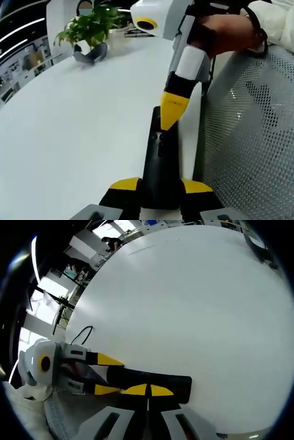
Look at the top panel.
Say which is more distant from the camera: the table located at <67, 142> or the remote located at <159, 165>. table
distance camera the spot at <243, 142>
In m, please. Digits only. 0.109
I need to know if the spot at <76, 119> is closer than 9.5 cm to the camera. No
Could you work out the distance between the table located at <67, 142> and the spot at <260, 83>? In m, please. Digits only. 0.299
